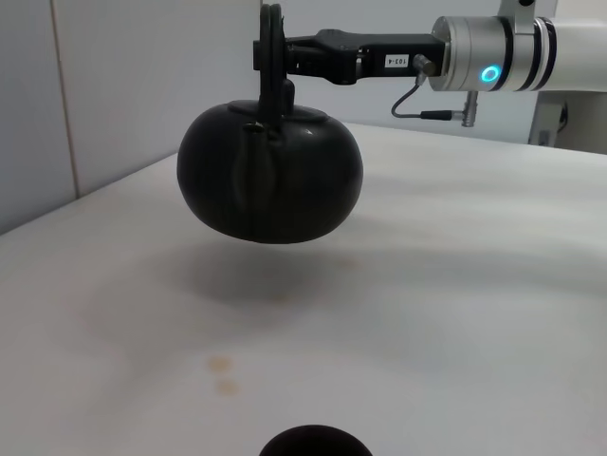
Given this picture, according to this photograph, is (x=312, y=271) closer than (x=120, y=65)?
Yes

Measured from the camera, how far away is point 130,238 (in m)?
0.497

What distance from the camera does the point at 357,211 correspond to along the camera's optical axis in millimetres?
562

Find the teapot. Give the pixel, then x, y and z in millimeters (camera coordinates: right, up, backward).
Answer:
(270, 173), at (-16, 35, -352)

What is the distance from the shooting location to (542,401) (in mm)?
323

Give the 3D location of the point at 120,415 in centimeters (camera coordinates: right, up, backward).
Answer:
(-9.2, -9.7, -30.5)

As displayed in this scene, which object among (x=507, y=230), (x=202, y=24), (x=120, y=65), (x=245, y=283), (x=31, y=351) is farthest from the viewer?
(x=202, y=24)

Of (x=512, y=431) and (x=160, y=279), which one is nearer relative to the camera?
(x=512, y=431)

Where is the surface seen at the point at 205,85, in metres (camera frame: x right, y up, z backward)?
(-0.118, 0.188, -0.748)

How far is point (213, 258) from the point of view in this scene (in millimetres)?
466

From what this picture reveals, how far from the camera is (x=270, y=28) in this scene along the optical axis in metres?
0.337

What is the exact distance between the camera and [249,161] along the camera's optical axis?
1.152 feet

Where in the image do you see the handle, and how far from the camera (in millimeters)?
(272, 90), 347 millimeters

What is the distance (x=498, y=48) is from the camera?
0.404 meters

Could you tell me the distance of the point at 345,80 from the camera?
40.0 cm

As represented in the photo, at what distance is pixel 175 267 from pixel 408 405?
0.217 m

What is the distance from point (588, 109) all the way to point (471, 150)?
1.125 m

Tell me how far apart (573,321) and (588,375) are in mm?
59

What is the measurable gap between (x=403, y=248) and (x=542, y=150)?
14.61 inches
